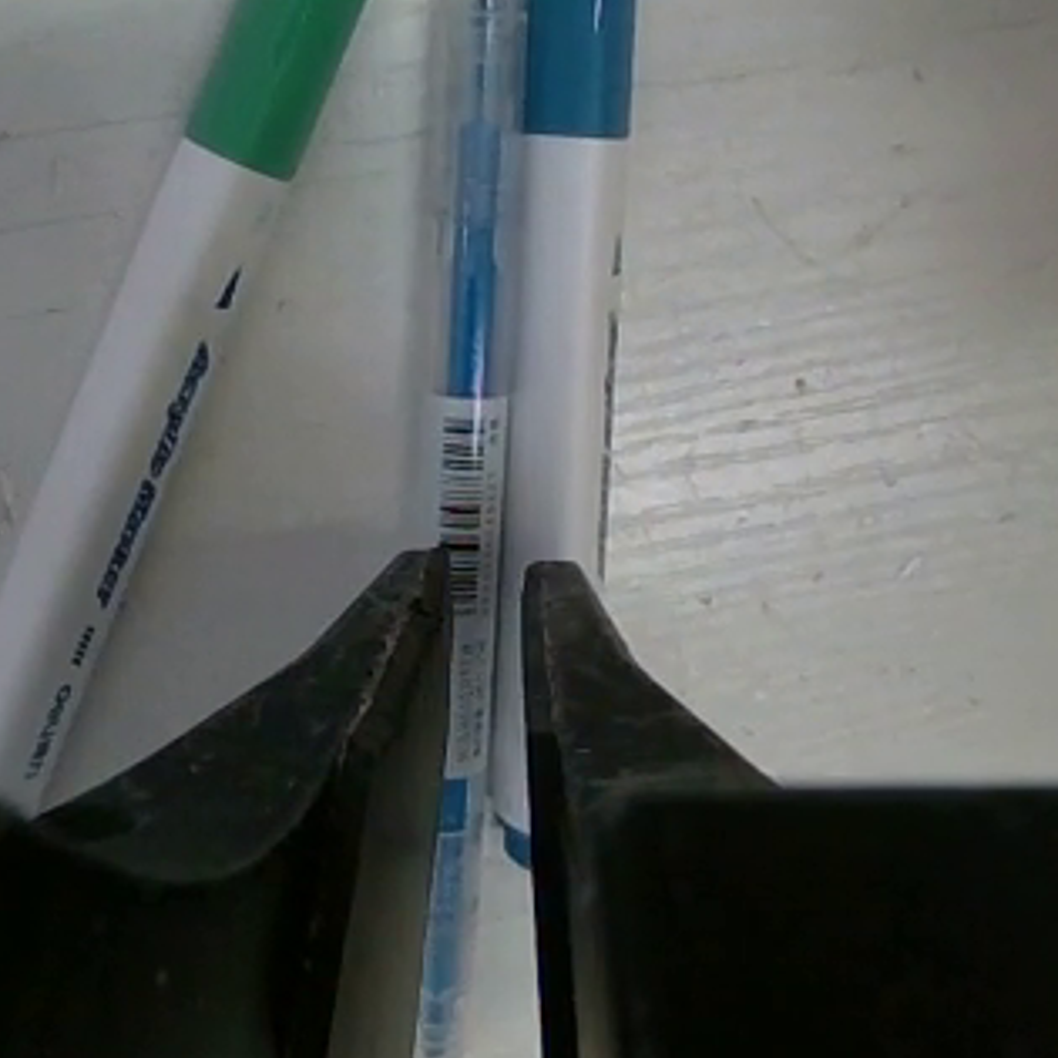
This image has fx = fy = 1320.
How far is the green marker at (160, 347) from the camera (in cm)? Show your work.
Physical span ≈ 1.3 cm
Edges: (106, 325), (212, 368)
Span in the image = √((212 − 106)² + (368 − 325)²) = 114 px
Depth = focal length × physical span / span in the image = 1320 × 1.3 / 114 = 15.1 cm
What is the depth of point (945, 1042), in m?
0.031
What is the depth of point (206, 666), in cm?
16.4
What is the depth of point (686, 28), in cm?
15.6
